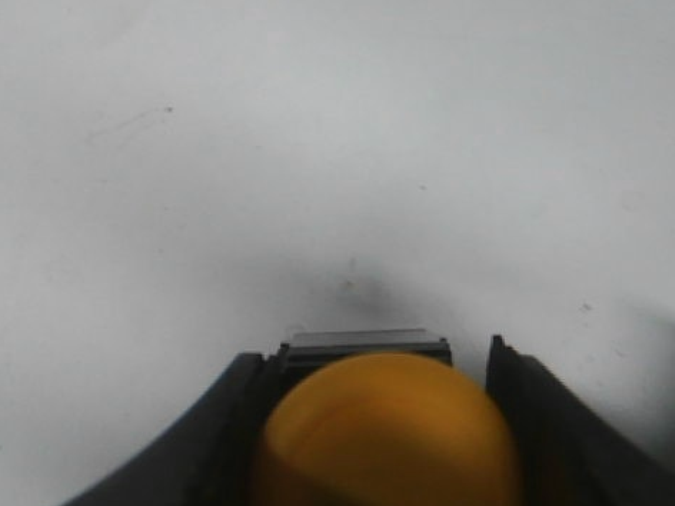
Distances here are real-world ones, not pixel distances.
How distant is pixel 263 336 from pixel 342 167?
0.052m

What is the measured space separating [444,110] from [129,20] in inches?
3.59

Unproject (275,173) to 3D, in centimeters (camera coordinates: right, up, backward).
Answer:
(-1.7, 2.2, -19.9)

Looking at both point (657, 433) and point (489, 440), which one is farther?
point (657, 433)

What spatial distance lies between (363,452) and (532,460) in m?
0.026

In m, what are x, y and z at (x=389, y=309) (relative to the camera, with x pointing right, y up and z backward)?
(0.015, -0.016, -0.197)

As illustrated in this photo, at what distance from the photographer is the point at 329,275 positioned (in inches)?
7.78

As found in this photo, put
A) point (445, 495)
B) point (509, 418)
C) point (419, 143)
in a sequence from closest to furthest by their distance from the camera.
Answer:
point (445, 495) < point (509, 418) < point (419, 143)

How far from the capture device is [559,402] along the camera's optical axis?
0.100m

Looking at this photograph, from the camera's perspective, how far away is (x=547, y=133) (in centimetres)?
19.9

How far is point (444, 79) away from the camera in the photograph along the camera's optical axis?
0.199 metres

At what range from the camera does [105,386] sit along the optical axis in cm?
19.9

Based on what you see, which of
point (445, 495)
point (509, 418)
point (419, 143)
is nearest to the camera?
point (445, 495)

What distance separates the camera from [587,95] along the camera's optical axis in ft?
0.652

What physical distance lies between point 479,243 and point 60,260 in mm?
117

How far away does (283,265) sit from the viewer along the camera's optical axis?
0.198m

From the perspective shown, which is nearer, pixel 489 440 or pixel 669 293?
pixel 489 440

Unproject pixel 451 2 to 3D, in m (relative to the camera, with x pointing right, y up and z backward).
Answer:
(0.033, 0.072, -0.198)

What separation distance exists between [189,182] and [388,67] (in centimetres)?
6.5

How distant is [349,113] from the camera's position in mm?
199

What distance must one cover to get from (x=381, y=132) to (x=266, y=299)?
0.188ft

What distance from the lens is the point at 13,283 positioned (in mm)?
199

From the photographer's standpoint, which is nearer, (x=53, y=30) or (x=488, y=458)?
(x=488, y=458)
